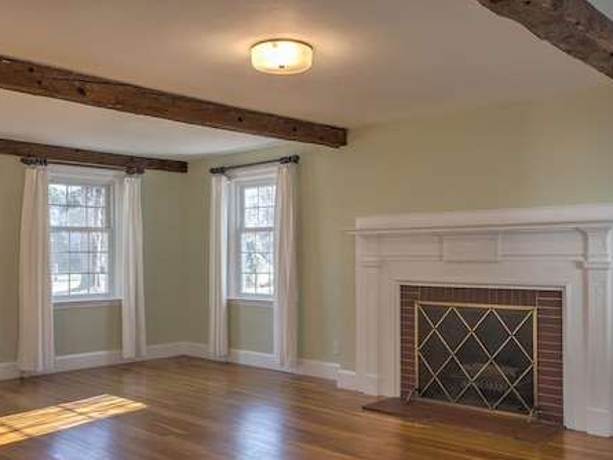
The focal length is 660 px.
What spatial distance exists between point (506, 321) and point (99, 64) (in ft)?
10.9

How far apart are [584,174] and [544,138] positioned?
0.39m

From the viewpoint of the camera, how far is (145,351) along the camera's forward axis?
7.45 m

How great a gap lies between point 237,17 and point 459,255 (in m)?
2.71

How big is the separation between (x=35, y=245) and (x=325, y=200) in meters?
2.92

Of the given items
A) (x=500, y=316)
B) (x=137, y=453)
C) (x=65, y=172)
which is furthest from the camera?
(x=65, y=172)

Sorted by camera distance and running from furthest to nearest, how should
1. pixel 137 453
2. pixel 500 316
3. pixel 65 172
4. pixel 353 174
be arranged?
1. pixel 65 172
2. pixel 353 174
3. pixel 500 316
4. pixel 137 453

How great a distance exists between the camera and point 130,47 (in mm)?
3589

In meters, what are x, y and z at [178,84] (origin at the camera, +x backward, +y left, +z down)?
(-4.38, 0.85, -0.96)

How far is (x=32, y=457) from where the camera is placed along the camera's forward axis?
3941 millimetres

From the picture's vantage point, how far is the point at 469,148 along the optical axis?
5.14 meters

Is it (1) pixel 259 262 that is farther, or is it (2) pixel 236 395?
(1) pixel 259 262

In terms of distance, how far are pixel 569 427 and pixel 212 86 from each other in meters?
3.36

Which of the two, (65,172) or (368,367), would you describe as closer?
(368,367)

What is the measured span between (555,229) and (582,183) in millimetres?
378

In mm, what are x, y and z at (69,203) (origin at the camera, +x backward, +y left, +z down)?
(-7167, 2574, -290)

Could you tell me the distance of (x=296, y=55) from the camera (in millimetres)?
3507

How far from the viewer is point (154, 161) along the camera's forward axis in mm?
7652

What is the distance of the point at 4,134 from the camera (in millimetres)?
6150

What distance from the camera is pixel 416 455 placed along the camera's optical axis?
3.93m

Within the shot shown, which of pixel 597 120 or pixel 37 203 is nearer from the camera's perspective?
pixel 597 120

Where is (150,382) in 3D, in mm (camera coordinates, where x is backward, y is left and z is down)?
(-6269, 1492, 1460)

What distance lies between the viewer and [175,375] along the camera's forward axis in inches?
260
